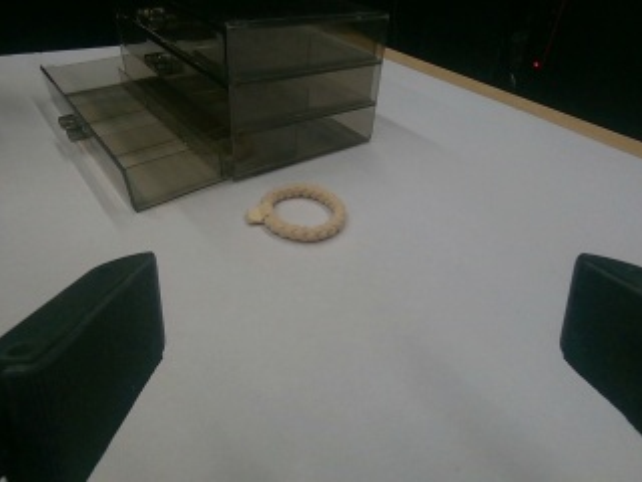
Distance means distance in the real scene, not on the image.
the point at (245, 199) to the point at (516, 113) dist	32.2 centimetres
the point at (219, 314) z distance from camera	21.4 centimetres
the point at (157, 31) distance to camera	33.4 centimetres
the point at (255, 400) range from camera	17.9 centimetres
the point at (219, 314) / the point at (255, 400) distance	5.1 centimetres
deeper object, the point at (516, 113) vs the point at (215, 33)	The point at (516, 113)
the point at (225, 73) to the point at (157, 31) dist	11.3 centimetres
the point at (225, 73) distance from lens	26.7 centimetres
